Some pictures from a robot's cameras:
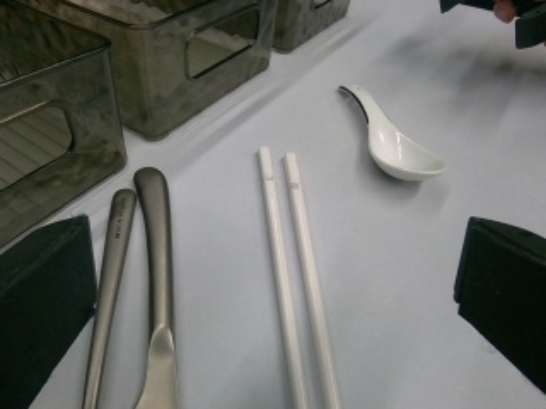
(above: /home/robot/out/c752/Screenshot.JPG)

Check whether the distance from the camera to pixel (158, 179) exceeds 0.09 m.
Yes
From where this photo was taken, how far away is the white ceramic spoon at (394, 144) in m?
Around 0.269 m
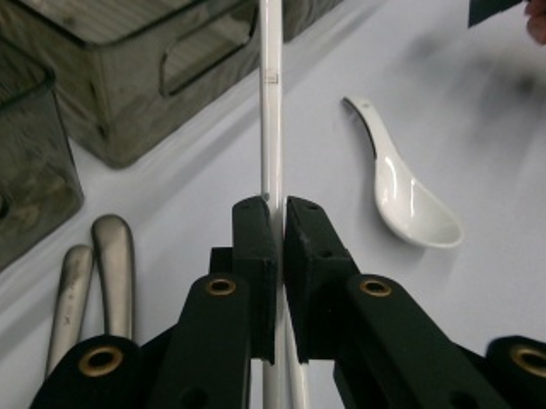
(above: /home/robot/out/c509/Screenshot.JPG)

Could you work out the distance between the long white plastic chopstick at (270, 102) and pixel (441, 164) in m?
Around 0.196 m
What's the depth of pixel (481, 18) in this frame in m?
Around 0.293 m
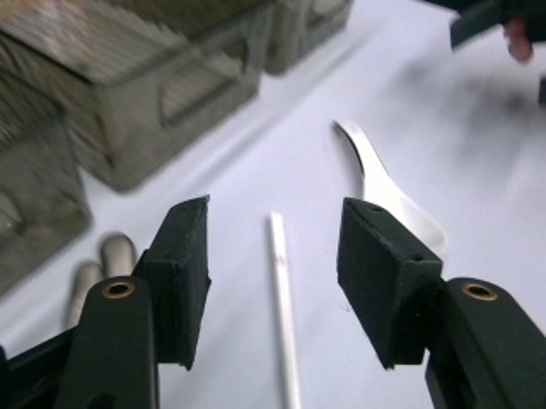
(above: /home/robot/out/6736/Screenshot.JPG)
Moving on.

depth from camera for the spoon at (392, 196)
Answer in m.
Around 0.252 m
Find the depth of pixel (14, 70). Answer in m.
Around 0.190 m
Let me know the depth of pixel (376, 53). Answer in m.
Around 0.385 m
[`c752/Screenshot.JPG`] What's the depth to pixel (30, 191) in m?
Around 0.173 m
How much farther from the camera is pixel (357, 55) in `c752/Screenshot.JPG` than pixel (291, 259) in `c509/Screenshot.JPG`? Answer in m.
0.284 m
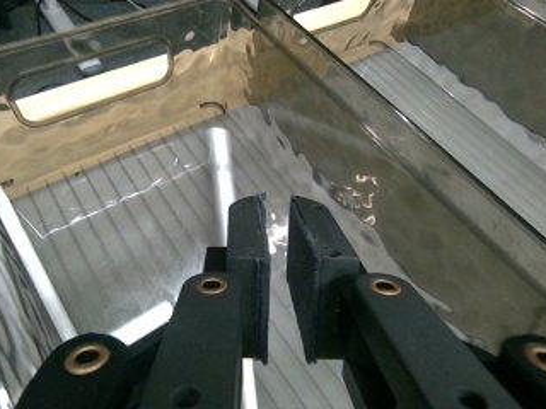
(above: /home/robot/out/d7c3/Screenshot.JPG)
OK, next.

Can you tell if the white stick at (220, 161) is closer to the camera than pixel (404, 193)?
No
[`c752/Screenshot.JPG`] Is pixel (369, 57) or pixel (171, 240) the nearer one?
Pixel (171, 240)
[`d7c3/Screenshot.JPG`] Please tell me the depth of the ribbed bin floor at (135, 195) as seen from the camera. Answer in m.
Around 0.207 m
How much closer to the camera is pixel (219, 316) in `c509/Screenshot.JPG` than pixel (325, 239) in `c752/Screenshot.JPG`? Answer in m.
0.146 m
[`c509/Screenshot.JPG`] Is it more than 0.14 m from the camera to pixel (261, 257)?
No
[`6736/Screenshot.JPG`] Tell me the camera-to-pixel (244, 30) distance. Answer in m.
Around 0.235 m
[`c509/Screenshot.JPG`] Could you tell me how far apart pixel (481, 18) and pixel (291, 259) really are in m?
Around 0.297 m
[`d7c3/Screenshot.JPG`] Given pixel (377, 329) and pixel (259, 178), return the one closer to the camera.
Pixel (377, 329)
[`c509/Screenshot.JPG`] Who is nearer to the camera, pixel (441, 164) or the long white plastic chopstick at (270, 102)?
The long white plastic chopstick at (270, 102)
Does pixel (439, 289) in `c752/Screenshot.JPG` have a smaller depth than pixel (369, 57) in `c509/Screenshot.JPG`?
Yes
